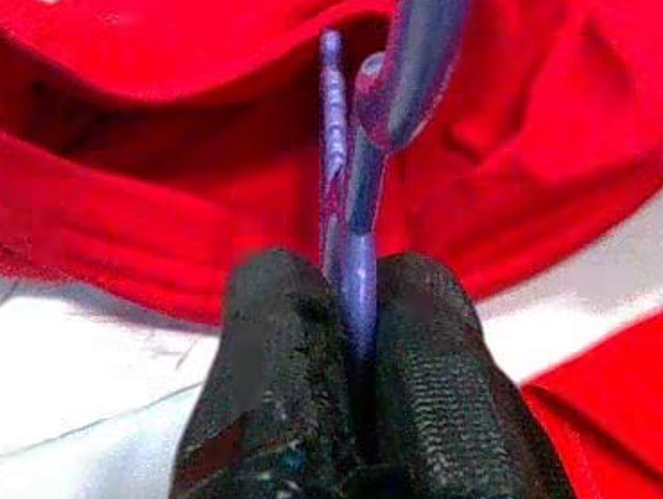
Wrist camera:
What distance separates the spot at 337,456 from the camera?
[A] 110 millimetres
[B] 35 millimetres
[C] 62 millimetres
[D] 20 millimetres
[C]
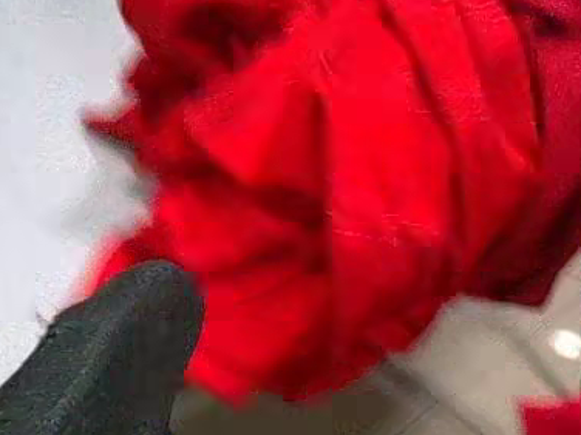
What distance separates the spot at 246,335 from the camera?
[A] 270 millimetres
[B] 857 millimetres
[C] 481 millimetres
[A]
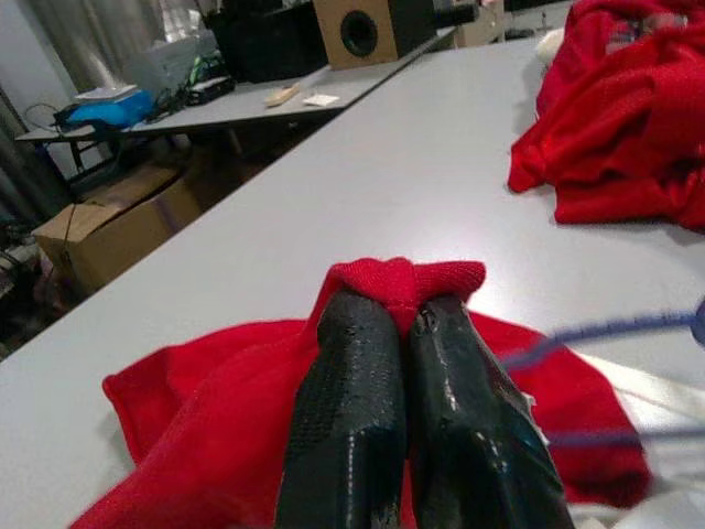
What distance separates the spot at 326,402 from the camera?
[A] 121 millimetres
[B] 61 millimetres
[B]
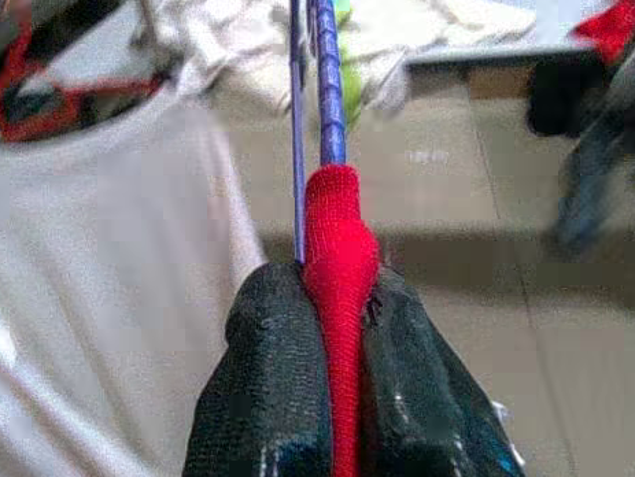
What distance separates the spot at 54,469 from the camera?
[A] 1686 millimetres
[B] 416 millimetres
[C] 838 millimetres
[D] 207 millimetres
[B]
